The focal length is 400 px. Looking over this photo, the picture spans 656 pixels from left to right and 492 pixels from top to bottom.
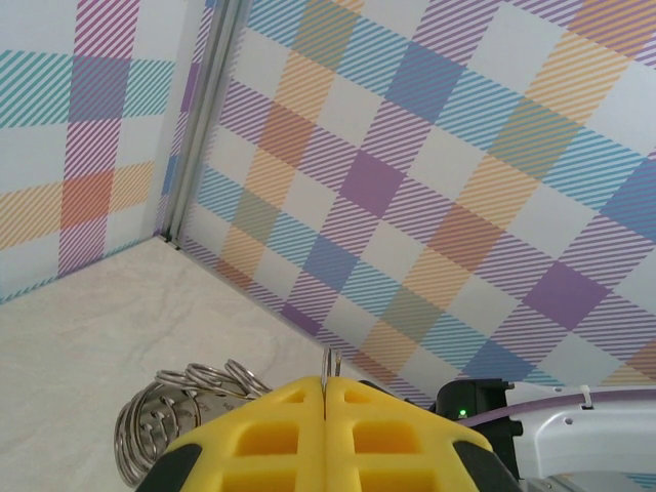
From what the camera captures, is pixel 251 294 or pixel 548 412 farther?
pixel 251 294

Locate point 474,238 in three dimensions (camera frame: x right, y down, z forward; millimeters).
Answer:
(245, -15, 647)

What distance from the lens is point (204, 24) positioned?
64.3 centimetres

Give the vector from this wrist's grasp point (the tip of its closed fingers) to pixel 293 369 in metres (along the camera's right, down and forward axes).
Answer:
(-0.049, 0.171, 0.587)

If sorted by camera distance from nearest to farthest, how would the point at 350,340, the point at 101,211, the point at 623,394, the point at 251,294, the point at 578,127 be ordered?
the point at 623,394
the point at 578,127
the point at 101,211
the point at 350,340
the point at 251,294

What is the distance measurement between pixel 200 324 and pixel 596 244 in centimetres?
62.6

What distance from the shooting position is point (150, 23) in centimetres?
55.4

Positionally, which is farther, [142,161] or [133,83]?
[142,161]

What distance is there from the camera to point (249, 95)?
28.04 inches

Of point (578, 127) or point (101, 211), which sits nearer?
point (578, 127)

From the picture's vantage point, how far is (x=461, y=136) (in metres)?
0.601

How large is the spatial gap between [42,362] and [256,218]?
42.0 centimetres

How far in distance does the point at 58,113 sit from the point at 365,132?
0.433 metres

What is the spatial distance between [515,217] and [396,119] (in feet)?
0.779

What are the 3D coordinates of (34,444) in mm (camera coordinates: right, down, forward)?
(-319, 219, 442)

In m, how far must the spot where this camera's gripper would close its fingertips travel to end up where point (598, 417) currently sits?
0.313

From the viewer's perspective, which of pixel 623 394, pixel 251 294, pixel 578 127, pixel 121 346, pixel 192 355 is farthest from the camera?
pixel 251 294

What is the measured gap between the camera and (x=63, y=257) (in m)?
0.644

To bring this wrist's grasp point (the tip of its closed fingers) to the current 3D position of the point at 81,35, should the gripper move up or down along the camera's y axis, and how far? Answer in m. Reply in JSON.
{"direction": "up", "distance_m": 0.290}

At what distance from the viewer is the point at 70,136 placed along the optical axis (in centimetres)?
54.0

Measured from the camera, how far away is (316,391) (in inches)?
3.22

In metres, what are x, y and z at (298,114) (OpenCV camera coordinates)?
(-0.040, -0.228, 0.689)

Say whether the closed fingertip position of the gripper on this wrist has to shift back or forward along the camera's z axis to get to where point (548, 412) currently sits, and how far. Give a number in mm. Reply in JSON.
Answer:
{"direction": "forward", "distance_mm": 224}

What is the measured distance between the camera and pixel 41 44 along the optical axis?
1.462ft

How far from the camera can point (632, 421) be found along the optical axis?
295 mm

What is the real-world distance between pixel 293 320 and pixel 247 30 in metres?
0.552

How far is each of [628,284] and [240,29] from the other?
0.727 metres
